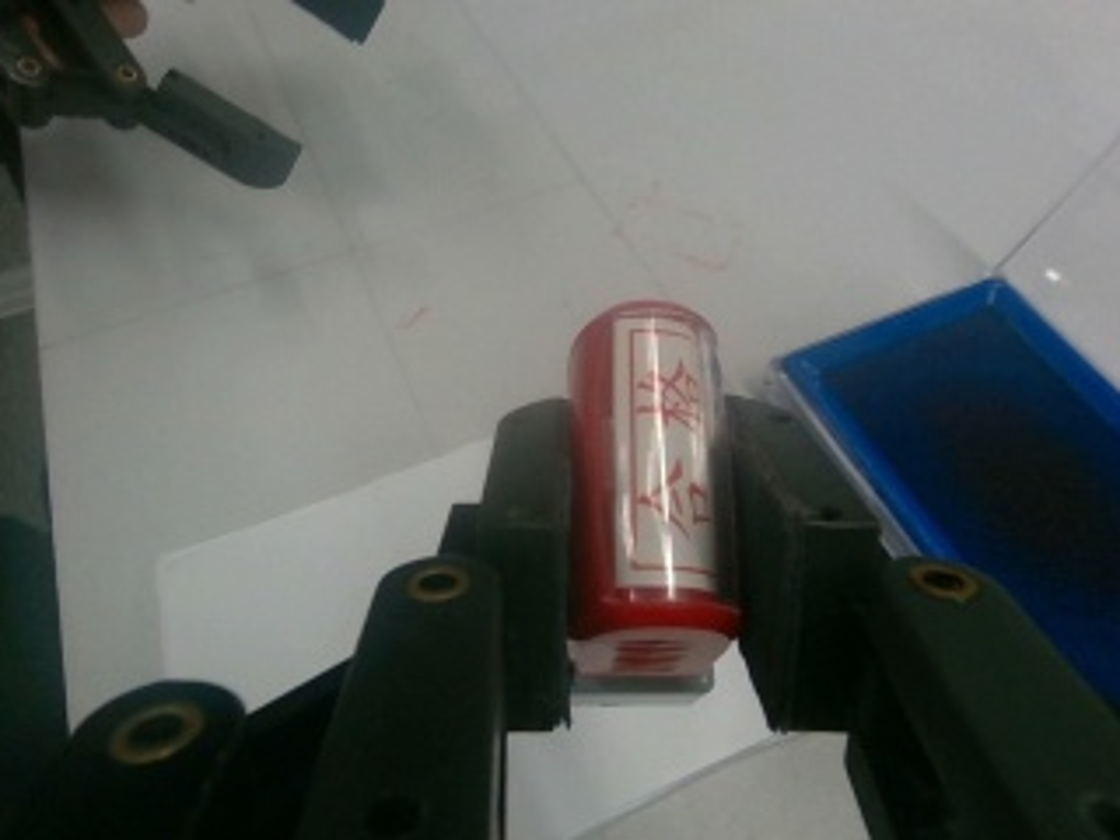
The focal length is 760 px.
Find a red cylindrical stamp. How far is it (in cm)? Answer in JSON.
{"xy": [652, 621], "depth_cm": 8.2}
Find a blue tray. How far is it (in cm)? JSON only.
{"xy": [1034, 484], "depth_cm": 20.3}
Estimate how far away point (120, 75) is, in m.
0.209
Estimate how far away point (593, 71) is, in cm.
33.3
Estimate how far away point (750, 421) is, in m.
0.094
